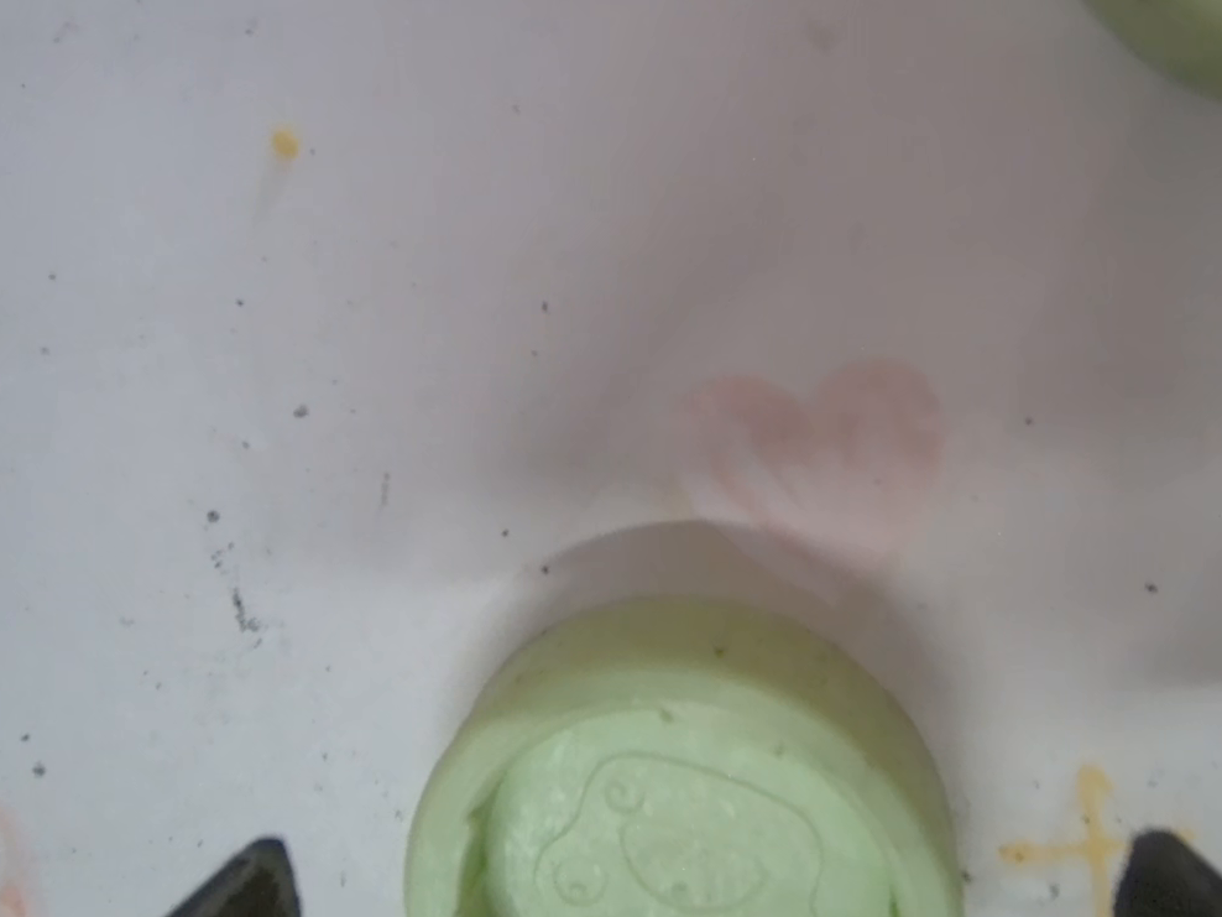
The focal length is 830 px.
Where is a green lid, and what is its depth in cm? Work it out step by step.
Position in the image: (683, 871)
Endpoints: (410, 852), (954, 852)
Apparent size = 954 - 410 = 544 px
Real size ~ 7.7 cm
Distance = focal length * real size / apparent size = 830 * 7.7 / 544 = 11.7 cm
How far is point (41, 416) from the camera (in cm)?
13.5
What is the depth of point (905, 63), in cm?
10.8
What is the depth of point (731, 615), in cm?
12.0
